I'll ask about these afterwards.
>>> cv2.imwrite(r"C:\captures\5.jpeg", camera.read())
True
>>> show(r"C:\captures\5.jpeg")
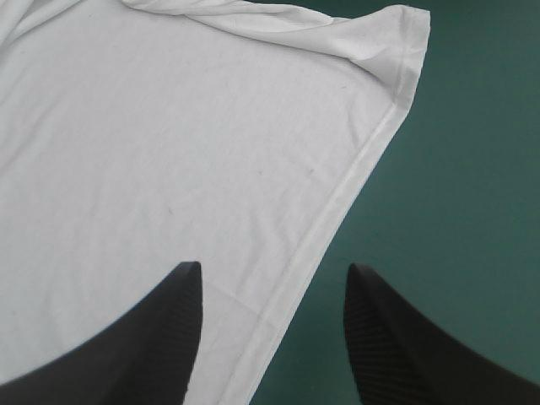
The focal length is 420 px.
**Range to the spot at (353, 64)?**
roughly 424 millimetres

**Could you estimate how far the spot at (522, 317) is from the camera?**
roughly 352 millimetres

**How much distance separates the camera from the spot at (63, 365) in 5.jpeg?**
roughly 69 millimetres

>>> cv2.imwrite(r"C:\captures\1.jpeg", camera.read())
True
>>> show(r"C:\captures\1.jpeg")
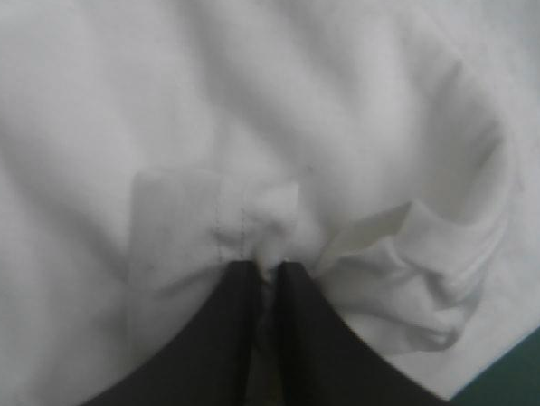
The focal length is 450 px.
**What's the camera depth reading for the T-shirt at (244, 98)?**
roughly 118 millimetres

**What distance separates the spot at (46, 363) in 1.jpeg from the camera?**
roughly 126 millimetres

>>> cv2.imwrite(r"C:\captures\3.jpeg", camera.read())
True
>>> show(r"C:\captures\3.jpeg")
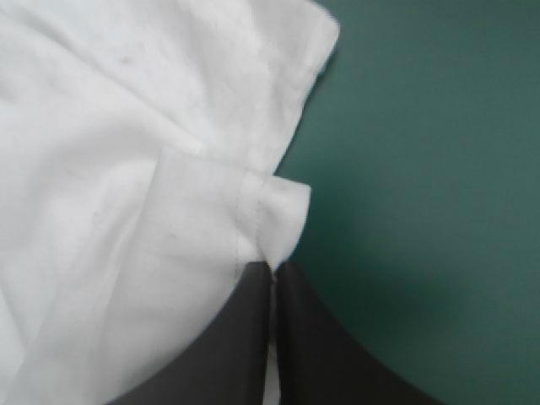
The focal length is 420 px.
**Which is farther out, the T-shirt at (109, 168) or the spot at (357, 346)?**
the T-shirt at (109, 168)

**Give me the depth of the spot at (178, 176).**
roughly 140 millimetres

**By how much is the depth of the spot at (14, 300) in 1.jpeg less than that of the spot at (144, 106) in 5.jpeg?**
301 millimetres

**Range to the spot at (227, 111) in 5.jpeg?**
roughly 418 millimetres

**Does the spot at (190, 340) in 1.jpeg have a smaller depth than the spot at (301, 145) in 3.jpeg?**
yep

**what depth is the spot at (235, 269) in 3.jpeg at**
roughly 136 millimetres

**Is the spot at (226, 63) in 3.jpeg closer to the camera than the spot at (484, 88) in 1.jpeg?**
nope

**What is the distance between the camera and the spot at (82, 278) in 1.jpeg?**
roughly 124 millimetres

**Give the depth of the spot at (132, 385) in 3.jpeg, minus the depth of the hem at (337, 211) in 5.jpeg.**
-244 millimetres

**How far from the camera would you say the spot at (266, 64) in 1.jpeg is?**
roughly 116 millimetres

